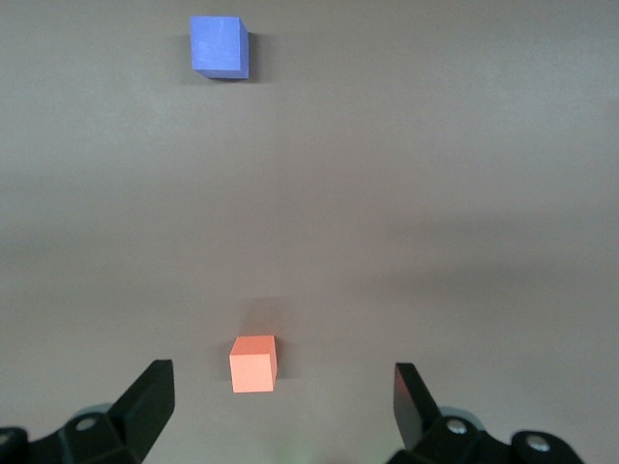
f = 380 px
Q1. Homework: in the wrist camera image, how far above or below the gripper axis is the blue block at (x=220, y=38)?
A1. up by 10.3 in

Q2. I need to line up with the blue block at (x=220, y=38). How far sideways?
A2. left by 3.9 in

Q3. Compute the distance from the fingertips to the orange block at (x=252, y=355).
A3. 16.3 in

Q4. Along the tool's pointing axis, how far past the tip is the blue block at (x=220, y=38)?
A4. 12.7 in

